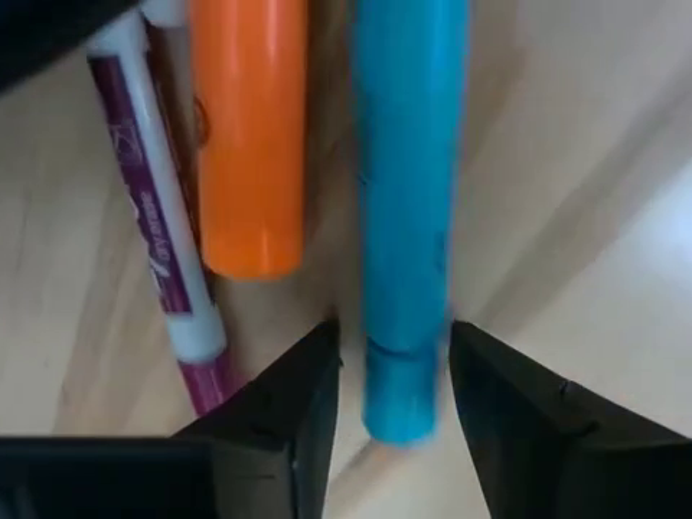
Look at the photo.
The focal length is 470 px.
**Need depth of the blue marker at (405, 216) from the camera.**
8.3 cm

**Is distance camera to the surface at (528, 270) smaller than 5 cm? Reply YES or NO.**
NO

**The surface at (385, 143) vs the surface at (323, 317): is the first one nearer the camera? Reply YES or NO.**
YES

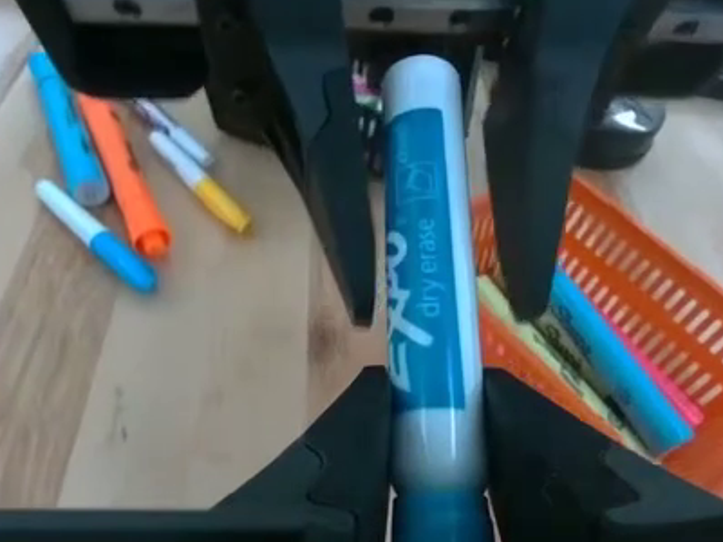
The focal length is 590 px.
**Need depth of the surface at (485, 250) from the camera.**
29.8 cm

**Is distance camera to the blue marker at (423, 302) smaller than 20 cm? Reply YES or NO.**
YES

**The surface at (675, 188) vs the surface at (170, 53): is the first one nearer the camera? Reply YES or NO.**
NO

